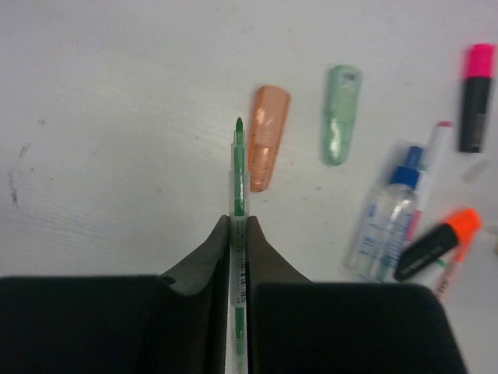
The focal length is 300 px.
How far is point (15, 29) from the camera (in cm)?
20.8
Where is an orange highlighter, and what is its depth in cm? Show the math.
Position in the image: (272, 101)
Edge pixels: (259, 191), (274, 85)
Size in pixels = √((274 − 259)² + (191 − 85)²) = 107 px
Physical size ≈ 8.7 cm
Distance = focal length × physical size ÷ size in pixels = 300 × 8.7 ÷ 107 = 24.4 cm
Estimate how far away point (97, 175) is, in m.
0.22
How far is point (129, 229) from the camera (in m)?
0.23
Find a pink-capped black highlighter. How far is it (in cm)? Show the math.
Position in the image: (479, 58)
Edge pixels: (472, 152), (481, 44)
Size in pixels = √((481 − 472)² + (152 − 44)²) = 108 px
Physical size ≈ 10.6 cm
Distance = focal length × physical size ÷ size in pixels = 300 × 10.6 ÷ 108 = 29.4 cm
